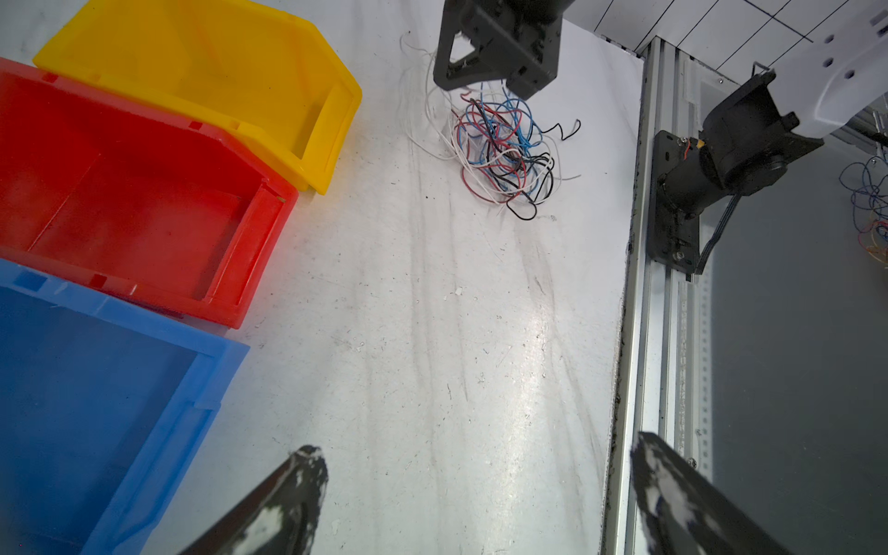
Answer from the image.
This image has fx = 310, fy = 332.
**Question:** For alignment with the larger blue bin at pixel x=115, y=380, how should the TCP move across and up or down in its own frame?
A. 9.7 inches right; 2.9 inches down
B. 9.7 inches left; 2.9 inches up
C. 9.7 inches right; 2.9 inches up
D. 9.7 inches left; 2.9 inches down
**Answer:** D

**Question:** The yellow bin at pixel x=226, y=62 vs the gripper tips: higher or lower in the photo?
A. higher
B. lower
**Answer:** A

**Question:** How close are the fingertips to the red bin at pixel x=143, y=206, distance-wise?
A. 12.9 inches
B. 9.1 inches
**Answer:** A

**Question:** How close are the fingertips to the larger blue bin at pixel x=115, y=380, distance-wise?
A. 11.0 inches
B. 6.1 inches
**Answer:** A

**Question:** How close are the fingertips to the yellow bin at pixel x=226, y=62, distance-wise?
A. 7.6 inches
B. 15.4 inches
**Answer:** B

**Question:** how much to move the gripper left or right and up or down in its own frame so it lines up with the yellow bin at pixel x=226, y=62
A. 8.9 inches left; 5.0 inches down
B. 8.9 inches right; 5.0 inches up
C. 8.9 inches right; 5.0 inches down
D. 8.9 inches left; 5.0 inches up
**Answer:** D

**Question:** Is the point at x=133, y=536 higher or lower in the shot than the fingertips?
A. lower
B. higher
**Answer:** A

